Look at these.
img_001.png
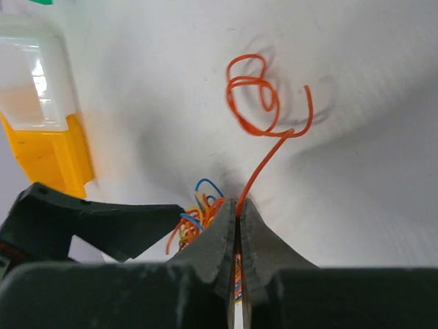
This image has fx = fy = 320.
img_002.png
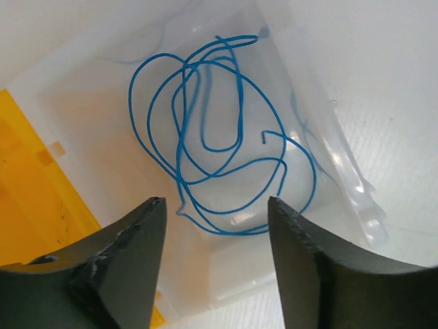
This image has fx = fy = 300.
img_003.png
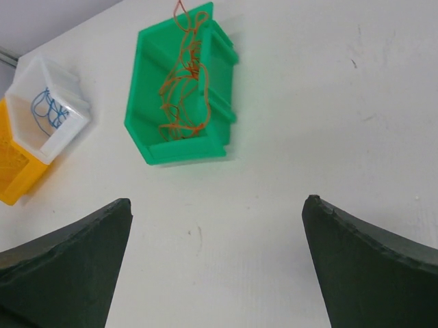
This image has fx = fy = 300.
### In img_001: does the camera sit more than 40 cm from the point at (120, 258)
Nope.

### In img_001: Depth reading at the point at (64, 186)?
56.4 cm.

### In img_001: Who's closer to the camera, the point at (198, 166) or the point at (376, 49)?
The point at (376, 49).

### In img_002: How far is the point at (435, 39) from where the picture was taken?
17.2 cm.

